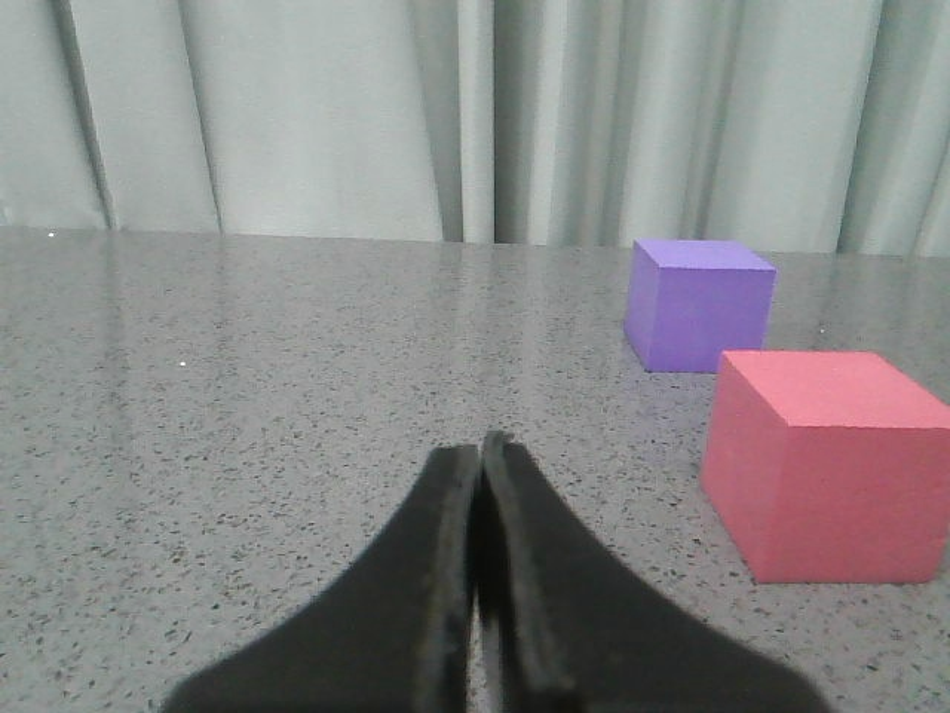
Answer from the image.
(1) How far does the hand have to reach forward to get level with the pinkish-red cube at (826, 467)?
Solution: 10.0 centimeters.
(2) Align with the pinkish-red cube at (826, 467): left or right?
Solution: right
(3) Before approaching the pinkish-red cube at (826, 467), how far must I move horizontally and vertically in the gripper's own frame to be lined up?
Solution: Right 11.0 centimeters / down 4.9 centimeters.
